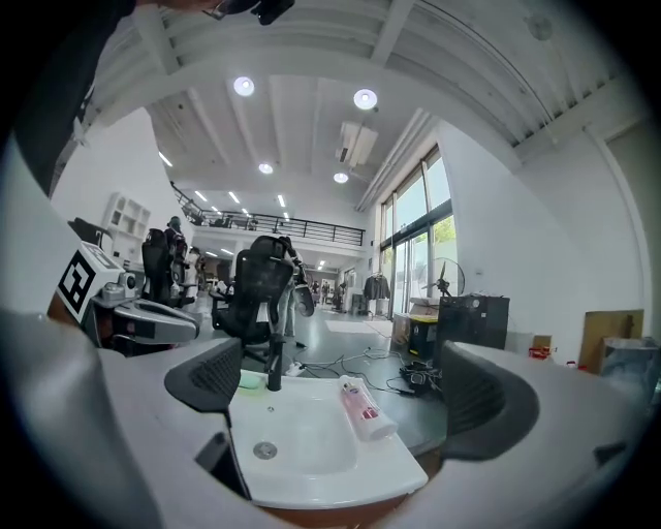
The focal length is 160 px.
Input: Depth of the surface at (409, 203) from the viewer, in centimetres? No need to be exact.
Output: 453 cm
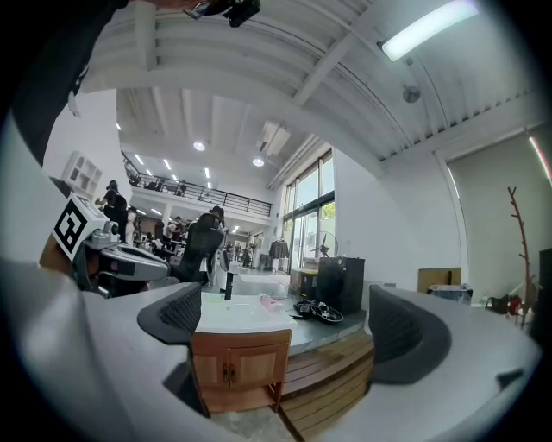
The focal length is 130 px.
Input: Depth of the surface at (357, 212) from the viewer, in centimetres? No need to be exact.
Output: 265 cm
